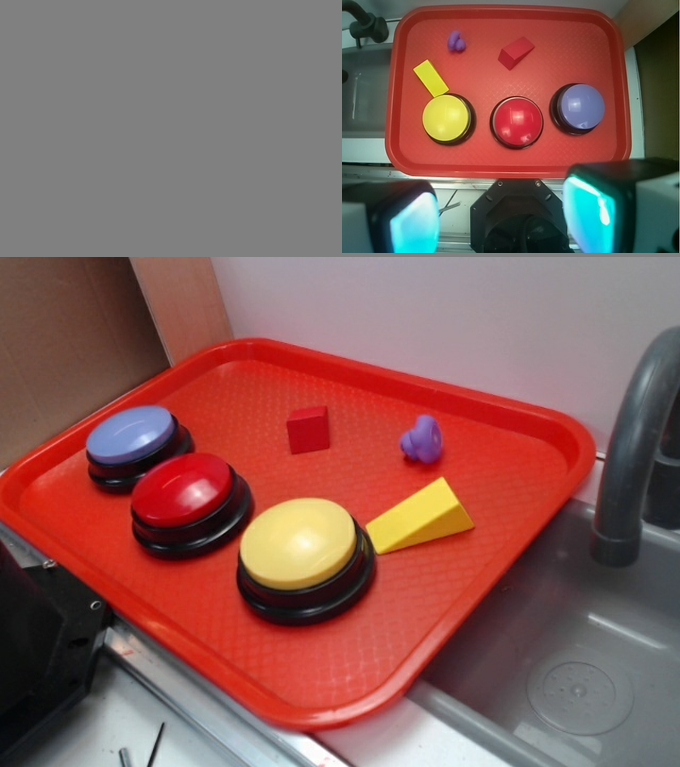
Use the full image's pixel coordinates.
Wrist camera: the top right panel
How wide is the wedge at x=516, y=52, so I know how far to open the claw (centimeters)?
3.2 cm

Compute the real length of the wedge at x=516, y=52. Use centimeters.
6.2 cm

